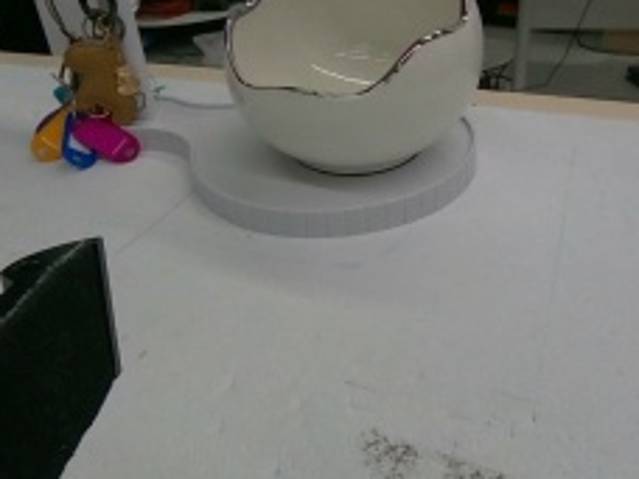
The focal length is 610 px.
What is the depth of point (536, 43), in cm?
246.2
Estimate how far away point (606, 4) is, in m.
1.695
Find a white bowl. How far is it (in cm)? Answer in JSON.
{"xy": [357, 32], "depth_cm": 35.7}
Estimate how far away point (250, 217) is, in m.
0.310
